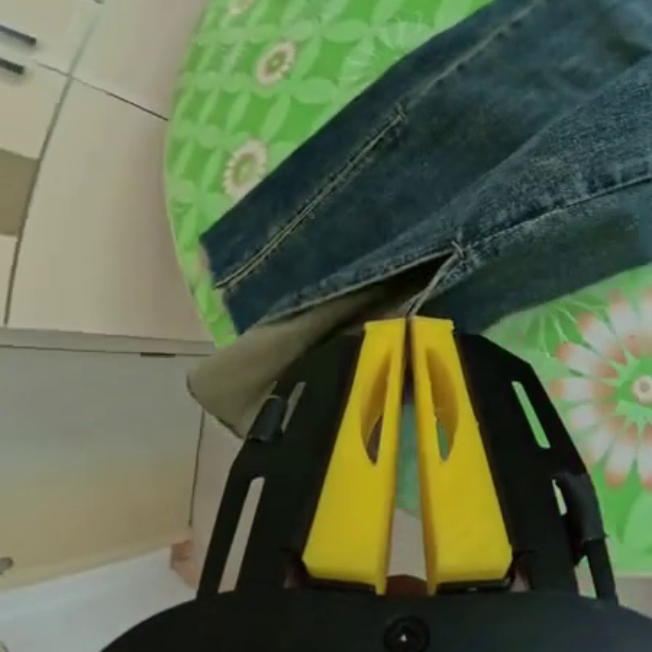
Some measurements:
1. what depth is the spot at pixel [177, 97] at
0.60 meters
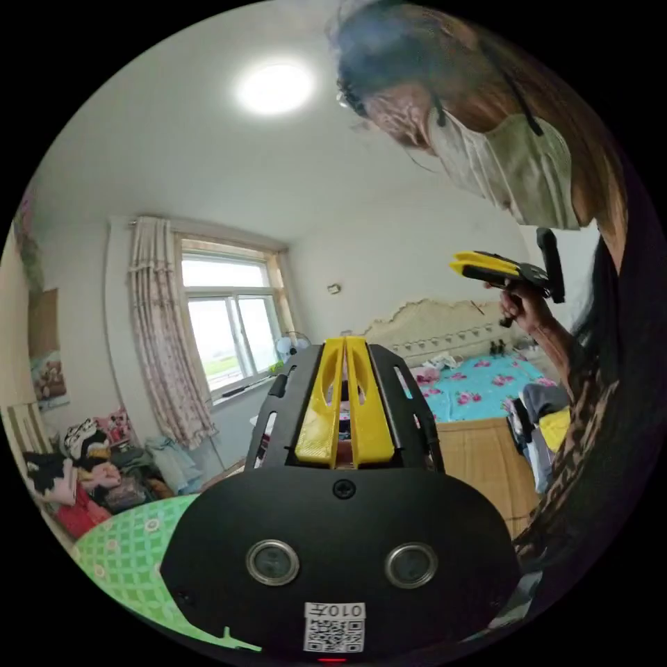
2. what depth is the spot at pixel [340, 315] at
3.41 meters
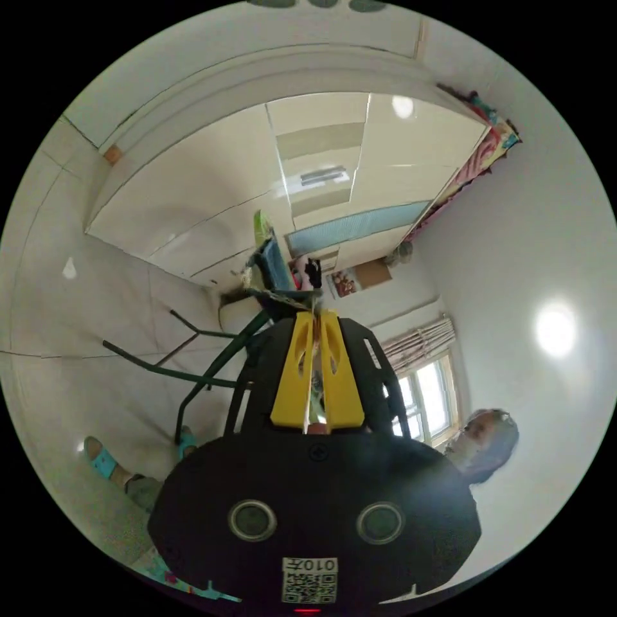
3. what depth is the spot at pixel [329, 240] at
1.84 meters
